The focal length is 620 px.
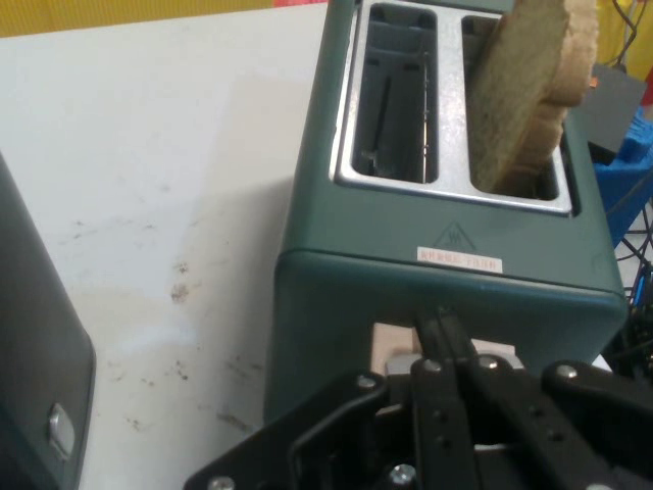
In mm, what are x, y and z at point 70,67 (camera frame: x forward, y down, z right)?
(527, -150, -217)

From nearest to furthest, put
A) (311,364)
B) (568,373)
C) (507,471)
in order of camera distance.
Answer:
(507,471) < (568,373) < (311,364)

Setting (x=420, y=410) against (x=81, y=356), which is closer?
(x=420, y=410)

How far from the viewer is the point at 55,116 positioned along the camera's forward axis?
485 mm

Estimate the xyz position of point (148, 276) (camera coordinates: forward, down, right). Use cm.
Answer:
(39.6, 2.0, -11.4)

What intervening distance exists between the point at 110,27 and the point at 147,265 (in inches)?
11.33

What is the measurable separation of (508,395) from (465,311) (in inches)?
4.08

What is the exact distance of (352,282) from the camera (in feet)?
0.722

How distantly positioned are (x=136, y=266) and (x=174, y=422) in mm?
112

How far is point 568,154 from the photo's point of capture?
10.60 inches

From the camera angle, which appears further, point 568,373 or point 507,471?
point 568,373

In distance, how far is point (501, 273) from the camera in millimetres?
221

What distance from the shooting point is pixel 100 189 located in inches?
17.35

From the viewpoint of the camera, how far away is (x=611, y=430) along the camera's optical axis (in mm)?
131

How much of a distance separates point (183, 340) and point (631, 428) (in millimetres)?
283

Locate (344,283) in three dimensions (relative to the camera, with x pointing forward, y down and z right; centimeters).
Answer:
(22.0, 1.4, 0.6)

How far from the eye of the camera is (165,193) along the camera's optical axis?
44.4 cm

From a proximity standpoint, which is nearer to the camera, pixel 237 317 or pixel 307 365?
pixel 307 365

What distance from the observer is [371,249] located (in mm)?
222

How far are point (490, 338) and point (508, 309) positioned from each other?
0.72 inches

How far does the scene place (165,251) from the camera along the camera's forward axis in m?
0.410

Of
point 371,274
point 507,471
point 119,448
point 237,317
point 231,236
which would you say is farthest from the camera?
point 231,236

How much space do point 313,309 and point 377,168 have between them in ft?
0.580
